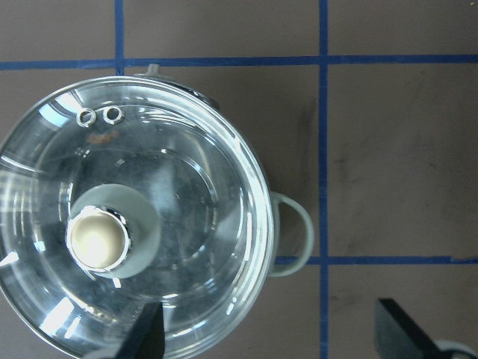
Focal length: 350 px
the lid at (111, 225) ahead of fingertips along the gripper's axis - 8.0 centimetres
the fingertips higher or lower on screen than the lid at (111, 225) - lower
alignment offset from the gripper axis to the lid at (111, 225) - left by 10.1 centimetres and up by 2.0 centimetres
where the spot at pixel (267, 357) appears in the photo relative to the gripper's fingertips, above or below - below
